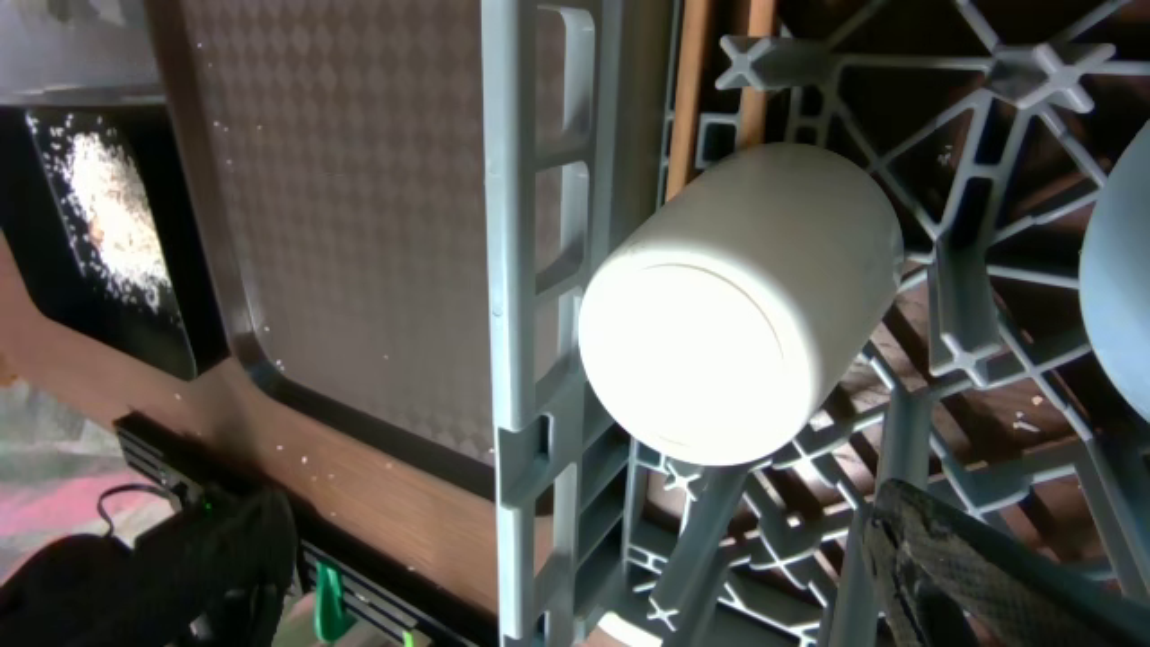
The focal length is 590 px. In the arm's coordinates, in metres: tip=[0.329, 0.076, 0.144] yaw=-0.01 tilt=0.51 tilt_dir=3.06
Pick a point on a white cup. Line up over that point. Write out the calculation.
White cup: pixel (737, 306)
Where the gripper would land: (671, 403)
Gap right in the picture ≈ 0.013 m
Gap up in the picture ≈ 0.026 m
Picture right, in the arm's axes = (cos(yaw), sin(yaw)) = (cos(-0.01), sin(-0.01)) = (1.000, -0.010)
Picture up, in the arm's axes = (-sin(yaw), cos(yaw)) = (0.010, 1.000)
Move = gap right · picture right + gap up · picture up = 0.013 · (1.000, -0.010) + 0.026 · (0.010, 1.000) = (0.013, 0.026) m
Target = tip + move = (0.329, 0.076) + (0.013, 0.026) = (0.342, 0.102) m
Distance to move = √(0.013² + 0.026²) = 0.029 m
Lined up before moving (within 0.02 m)? 0.029 ≥ 0.02, so no
